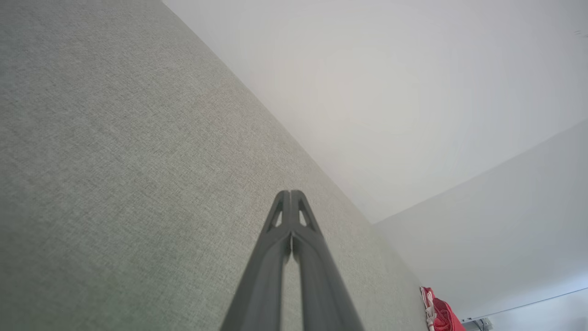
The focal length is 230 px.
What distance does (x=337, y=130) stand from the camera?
2.170 feet

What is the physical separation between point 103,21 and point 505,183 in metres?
0.995

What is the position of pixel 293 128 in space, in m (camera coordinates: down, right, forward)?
(-0.142, -0.001, 0.672)

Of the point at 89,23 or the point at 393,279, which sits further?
the point at 393,279

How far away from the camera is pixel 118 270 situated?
135mm

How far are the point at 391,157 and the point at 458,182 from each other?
0.784ft

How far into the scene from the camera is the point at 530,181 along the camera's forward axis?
2.131 feet

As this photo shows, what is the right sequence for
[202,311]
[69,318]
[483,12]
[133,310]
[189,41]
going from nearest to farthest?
[69,318] → [133,310] → [202,311] → [189,41] → [483,12]

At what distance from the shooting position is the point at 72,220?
130 mm

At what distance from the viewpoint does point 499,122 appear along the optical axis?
590 mm

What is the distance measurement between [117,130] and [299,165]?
0.272m

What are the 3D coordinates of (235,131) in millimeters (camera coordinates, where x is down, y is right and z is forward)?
(-60, -79, 304)

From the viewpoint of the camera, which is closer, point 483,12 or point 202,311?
point 202,311

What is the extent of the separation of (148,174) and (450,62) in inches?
26.47

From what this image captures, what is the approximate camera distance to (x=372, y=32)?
0.523 m

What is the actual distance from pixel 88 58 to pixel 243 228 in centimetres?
21.4

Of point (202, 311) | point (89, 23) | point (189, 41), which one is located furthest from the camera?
point (189, 41)

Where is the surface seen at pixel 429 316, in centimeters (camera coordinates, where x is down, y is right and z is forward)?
(31.2, 30.1, 48.4)

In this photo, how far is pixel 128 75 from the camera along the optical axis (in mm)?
220

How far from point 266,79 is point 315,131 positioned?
0.200m

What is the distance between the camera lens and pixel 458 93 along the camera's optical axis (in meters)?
0.567

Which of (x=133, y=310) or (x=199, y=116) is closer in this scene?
(x=133, y=310)

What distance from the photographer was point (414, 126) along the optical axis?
0.626 metres
